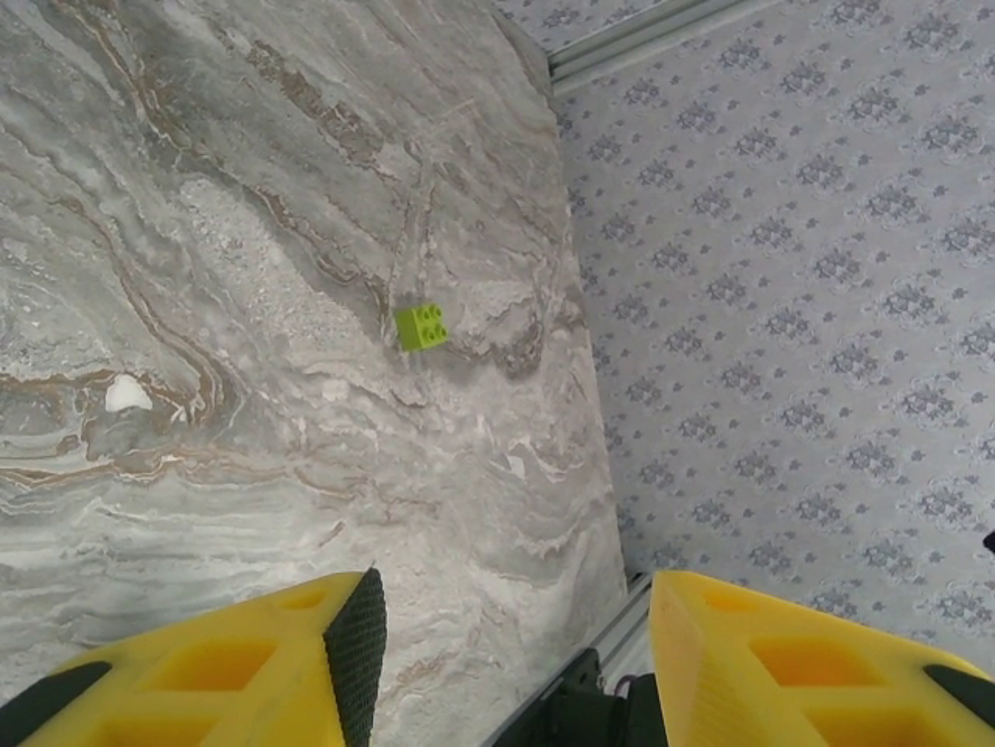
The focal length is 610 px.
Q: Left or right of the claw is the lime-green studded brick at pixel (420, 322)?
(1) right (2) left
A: (2)
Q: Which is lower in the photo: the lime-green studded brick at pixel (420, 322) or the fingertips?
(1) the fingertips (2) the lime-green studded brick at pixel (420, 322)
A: (1)
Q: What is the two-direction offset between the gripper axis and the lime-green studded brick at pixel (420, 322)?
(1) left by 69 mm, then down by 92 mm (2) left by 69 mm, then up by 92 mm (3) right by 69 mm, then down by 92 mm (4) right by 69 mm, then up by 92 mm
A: (1)
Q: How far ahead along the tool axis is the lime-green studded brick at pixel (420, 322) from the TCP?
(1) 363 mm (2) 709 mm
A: (1)
